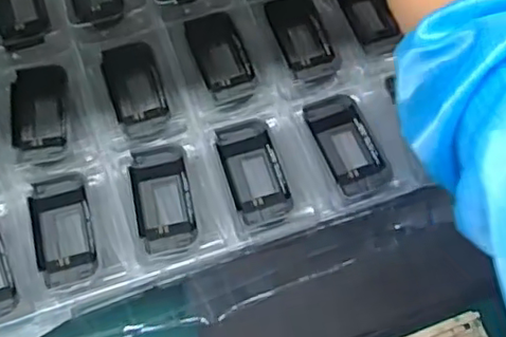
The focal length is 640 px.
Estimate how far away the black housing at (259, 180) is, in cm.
40.1
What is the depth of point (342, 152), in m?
0.434
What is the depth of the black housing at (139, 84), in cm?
45.4
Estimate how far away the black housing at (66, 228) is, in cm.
38.0
